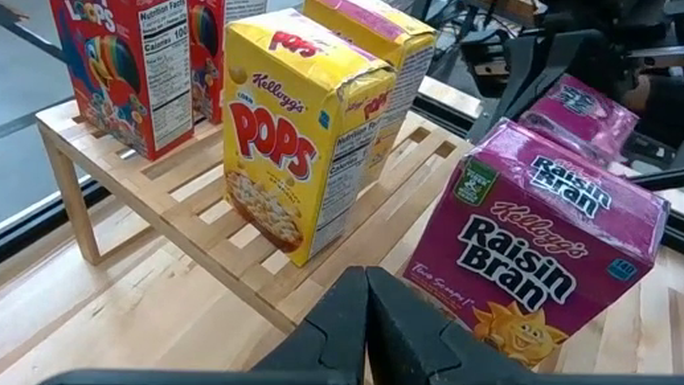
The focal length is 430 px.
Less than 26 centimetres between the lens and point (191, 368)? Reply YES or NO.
NO

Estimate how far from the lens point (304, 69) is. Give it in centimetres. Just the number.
17.9

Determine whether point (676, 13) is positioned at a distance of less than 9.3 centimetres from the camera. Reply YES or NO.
NO

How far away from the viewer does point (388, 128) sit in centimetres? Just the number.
27.8

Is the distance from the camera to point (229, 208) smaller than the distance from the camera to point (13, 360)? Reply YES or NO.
YES

